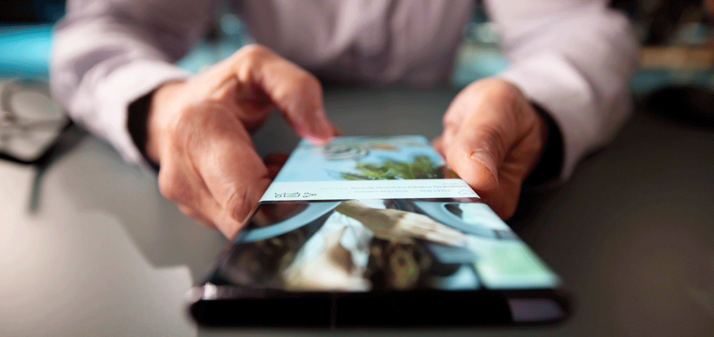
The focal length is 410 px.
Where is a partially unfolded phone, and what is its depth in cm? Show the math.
Location: (375, 250)
Endpoints: (229, 244), (557, 278)
Size in pixels = √((557 − 229)² + (278 − 244)²) = 330 px
True size ≈ 7.3 cm
Distance from the camera = focal length × true size / size in pixels = 410 × 7.3 / 330 = 9.1 cm
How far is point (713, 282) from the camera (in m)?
0.116
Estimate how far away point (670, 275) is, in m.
0.118
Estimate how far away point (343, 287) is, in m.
0.082
